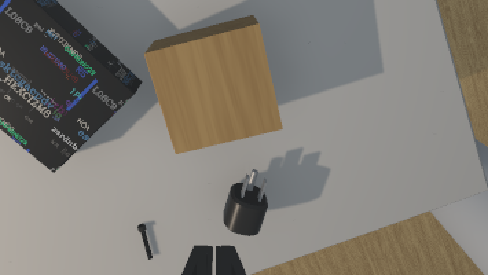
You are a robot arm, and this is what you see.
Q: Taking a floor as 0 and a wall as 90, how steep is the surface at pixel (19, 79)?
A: Approximately 0°.
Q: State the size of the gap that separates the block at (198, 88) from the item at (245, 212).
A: Approximately 0.037 metres.
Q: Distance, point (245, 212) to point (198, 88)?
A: Approximately 0.096 metres.
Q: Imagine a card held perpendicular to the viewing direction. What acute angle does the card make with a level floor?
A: Approximately 24°.
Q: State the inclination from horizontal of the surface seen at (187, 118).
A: Approximately 0°.
